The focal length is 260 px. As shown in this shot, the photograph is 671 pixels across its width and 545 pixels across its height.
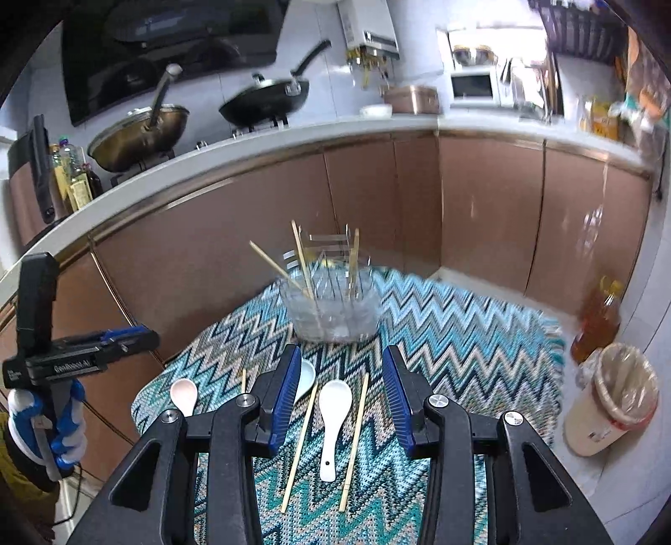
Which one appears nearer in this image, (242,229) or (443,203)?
(242,229)

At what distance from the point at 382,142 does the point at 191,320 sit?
2.377ft

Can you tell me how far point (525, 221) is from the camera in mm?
787

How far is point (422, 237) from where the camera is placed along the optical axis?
103.3cm

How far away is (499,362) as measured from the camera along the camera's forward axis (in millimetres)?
314

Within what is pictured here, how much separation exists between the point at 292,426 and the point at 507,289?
3.532 ft

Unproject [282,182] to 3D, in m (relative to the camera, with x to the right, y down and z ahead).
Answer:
(-0.133, -0.235, 0.547)

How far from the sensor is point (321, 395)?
0.320 meters

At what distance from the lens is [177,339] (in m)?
0.488

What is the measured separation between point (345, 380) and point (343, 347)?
6.7cm

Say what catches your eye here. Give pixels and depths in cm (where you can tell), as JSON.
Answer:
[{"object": "clear container", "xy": [331, 302]}, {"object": "pale spoon", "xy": [308, 375], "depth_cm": 34.5}, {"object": "zigzag mat", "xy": [453, 336], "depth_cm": 38.0}, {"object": "pink spoon", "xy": [183, 396], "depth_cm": 33.0}, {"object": "lined bin", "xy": [617, 403]}, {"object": "oil bottle", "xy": [598, 319]}]

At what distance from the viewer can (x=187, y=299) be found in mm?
482

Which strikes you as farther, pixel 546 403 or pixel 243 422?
pixel 546 403

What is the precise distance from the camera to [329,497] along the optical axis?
209 millimetres

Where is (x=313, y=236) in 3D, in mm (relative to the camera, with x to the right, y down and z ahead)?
(-73, -128, 659)

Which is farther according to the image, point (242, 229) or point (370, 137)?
point (370, 137)

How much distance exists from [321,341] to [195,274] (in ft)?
0.994

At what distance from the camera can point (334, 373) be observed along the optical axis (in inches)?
14.26
